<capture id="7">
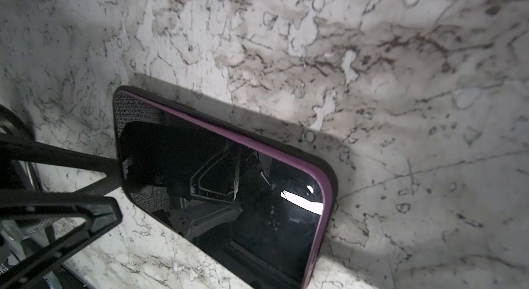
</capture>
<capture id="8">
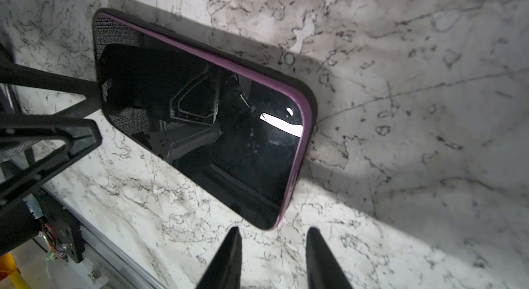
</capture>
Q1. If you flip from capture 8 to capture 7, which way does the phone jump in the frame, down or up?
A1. down

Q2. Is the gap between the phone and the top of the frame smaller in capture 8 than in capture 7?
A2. yes

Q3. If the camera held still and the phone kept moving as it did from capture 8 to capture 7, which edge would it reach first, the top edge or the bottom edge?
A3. the bottom edge

